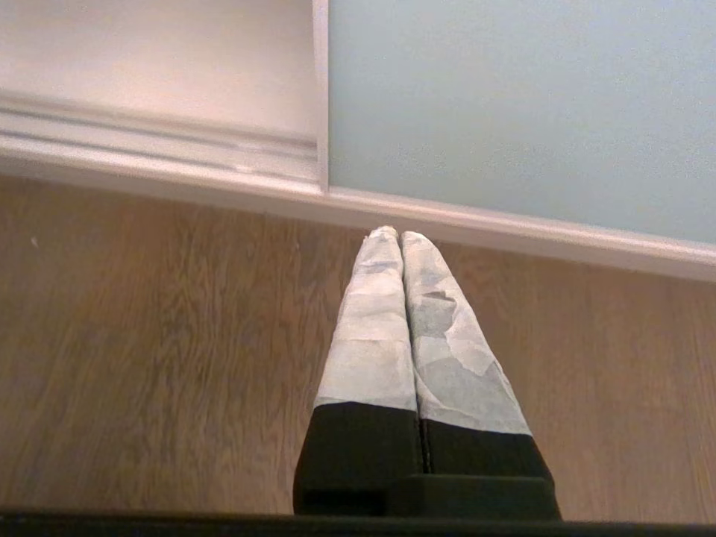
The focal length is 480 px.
Query: what is distance of the point at (220,217) to the camera
Result: 80.5 centimeters
Query: how much behind the door at (544,112) is the point at (631,449)
Result: 17.9 centimeters
Query: Quick one: how much further out is the point at (30,74) than the point at (665,63)?
Result: 34.0 centimeters
Query: What's the depth of the point at (706,57) in this frame?
Result: 43.9 centimeters
